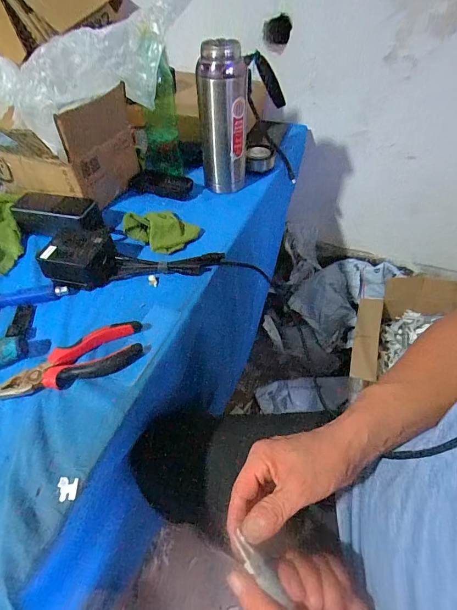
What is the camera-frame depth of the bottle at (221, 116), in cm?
57.4
